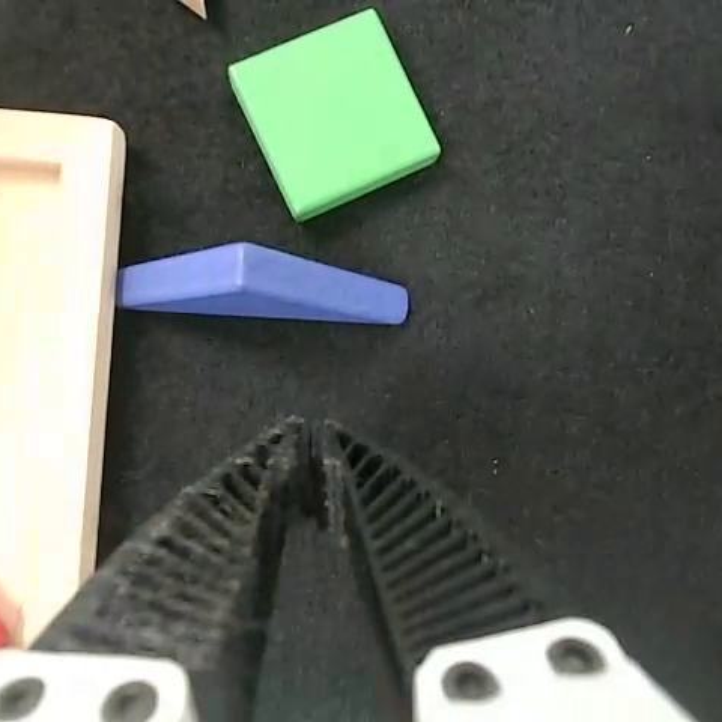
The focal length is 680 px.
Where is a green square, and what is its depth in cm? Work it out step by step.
Pixel: (327, 98)
Endpoints: (299, 38), (370, 190)
Size in pixels = √((370 - 299)² + (190 - 38)²) = 168 px
Actual size ≈ 3.7 cm
Distance = focal length × actual size / size in pixels = 680 × 3.7 / 168 = 15.0 cm
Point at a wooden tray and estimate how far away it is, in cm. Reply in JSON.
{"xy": [6, 194], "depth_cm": 15.3}
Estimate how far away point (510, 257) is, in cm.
16.3
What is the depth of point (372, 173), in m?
0.151
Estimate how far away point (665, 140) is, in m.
0.167
